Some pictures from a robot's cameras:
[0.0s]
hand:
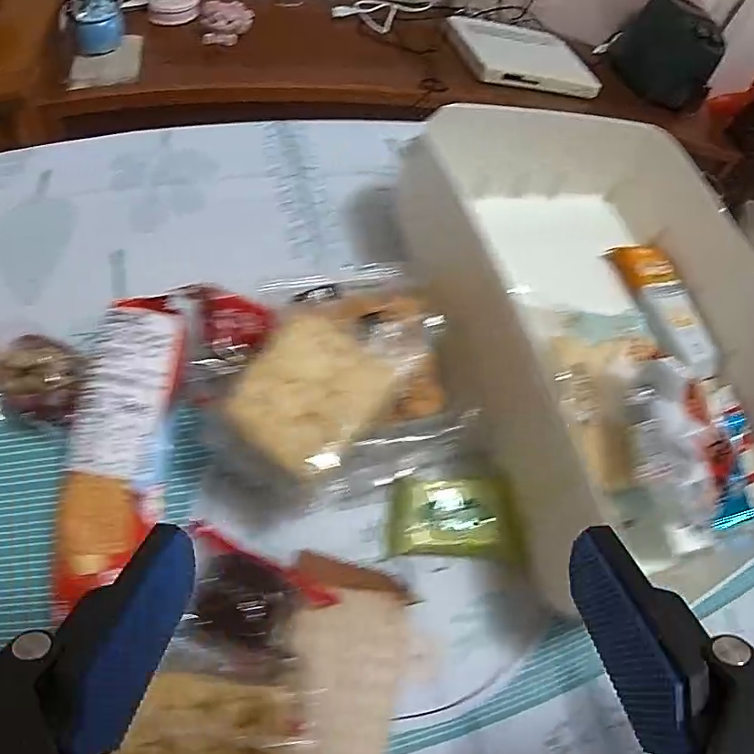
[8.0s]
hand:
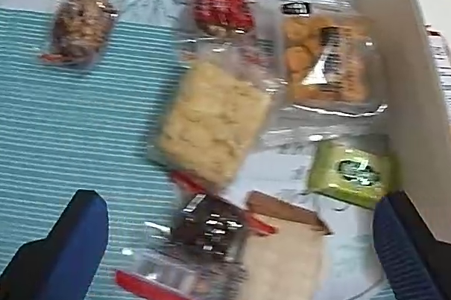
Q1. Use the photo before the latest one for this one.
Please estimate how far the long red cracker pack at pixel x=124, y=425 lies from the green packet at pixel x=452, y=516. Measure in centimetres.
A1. Straight line: 17 cm.

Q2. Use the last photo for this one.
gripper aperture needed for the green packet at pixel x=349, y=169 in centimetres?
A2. Maybe 4 cm.

